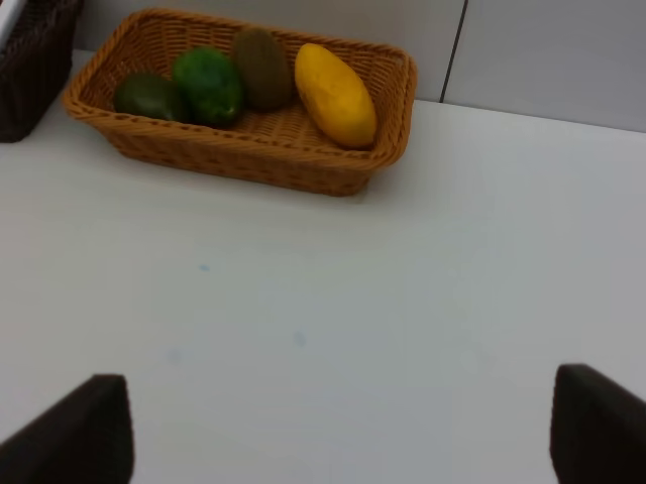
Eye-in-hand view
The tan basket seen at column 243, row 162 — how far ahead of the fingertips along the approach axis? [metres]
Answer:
0.429 metres
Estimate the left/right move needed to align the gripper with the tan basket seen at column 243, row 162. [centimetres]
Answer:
left 6.1 centimetres
